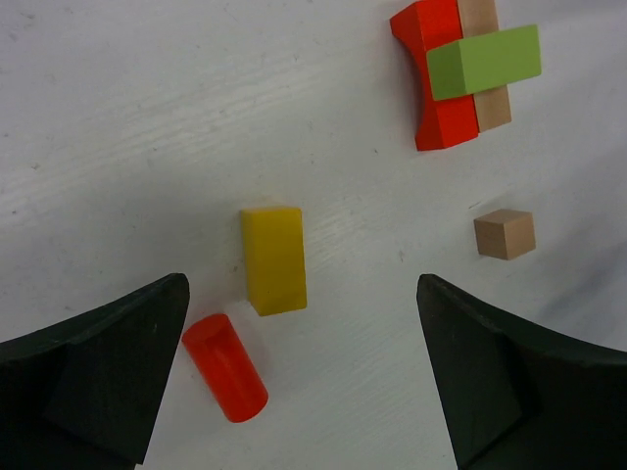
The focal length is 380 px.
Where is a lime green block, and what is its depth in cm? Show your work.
Location: (475, 64)
Endpoints: (429, 73), (539, 51)
Size in pixels = sqrt((539 - 429)^2 + (73 - 51)^2) = 112 px
Physical size ≈ 5.5 cm
Depth = focal length * physical size / size in pixels = 380 * 5.5 / 112 = 18.7 cm
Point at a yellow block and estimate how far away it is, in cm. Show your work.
Location: (270, 229)
Endpoints: (270, 208), (278, 312)
Size in pixels = sqrt((278 - 270)^2 + (312 - 208)^2) = 104 px
Physical size ≈ 5.3 cm
Depth = focal length * physical size / size in pixels = 380 * 5.3 / 104 = 19.4 cm
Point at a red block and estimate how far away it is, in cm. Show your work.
Location: (212, 342)
Endpoints: (201, 321), (253, 417)
Size in pixels = sqrt((253 - 201)^2 + (417 - 321)^2) = 109 px
Physical size ≈ 5.7 cm
Depth = focal length * physical size / size in pixels = 380 * 5.7 / 109 = 19.9 cm
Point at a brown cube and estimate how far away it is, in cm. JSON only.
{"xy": [506, 235], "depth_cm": 24.8}
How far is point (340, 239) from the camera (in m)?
0.227
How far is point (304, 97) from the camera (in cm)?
20.5
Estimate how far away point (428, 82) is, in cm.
21.0
